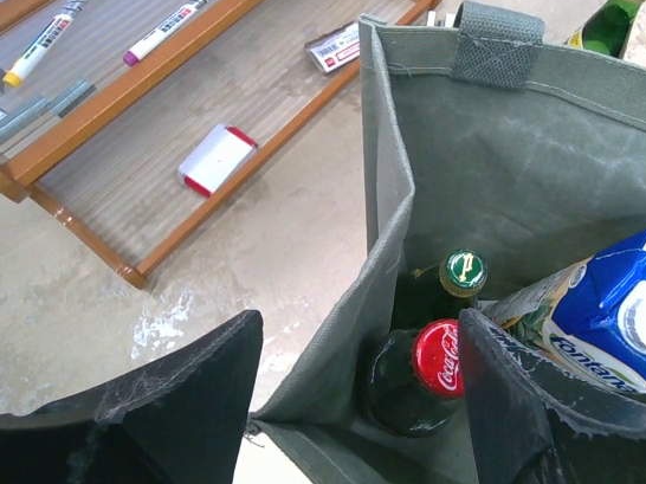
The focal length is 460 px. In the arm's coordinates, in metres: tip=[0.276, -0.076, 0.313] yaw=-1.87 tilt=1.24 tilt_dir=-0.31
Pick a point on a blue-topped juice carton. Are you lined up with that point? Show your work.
Blue-topped juice carton: pixel (632, 316)
Going straight down, the gripper lands at: (362, 371)
Error right in the image ≈ 0.129 m
Error up in the image ≈ 0.019 m
Image right, in the arm's axes = (cos(yaw), sin(yaw)) = (cos(-1.87), sin(-1.87)) = (-0.295, -0.956)
Image up, in the arm's axes = (-sin(yaw), cos(yaw)) = (0.956, -0.295)
Move = error right × image right + error up × image up = 0.129 × (-0.295, -0.956) + 0.019 × (0.956, -0.295) = (-0.020, -0.129) m
Goal = tip + move = (0.276, -0.076) + (-0.020, -0.129) = (0.256, -0.205) m
Length of the move = √((-0.020)² + (-0.129)²) = 0.131 m
Lined up (within 0.02 m)? 0.131 ≥ 0.02, so no
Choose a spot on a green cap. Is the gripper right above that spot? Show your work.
Green cap: pixel (464, 271)
Going straight down, the gripper lands at: (362, 371)
Error right in the image ≈ 0.059 m
Error up in the image ≈ 0.057 m
Image right, in the arm's axes = (cos(yaw), sin(yaw)) = (cos(-1.87), sin(-1.87)) = (-0.295, -0.956)
Image up, in the arm's axes = (-sin(yaw), cos(yaw)) = (0.956, -0.295)
Move = error right × image right + error up × image up = 0.059 × (-0.295, -0.956) + 0.057 × (0.956, -0.295) = (0.037, -0.073) m
Goal = tip + move = (0.276, -0.076) + (0.037, -0.073) = (0.313, -0.149) m
Length of the move = √(0.037² + (-0.073)²) = 0.082 m
Lined up (within 0.02 m)? 0.082 ≥ 0.02, so no
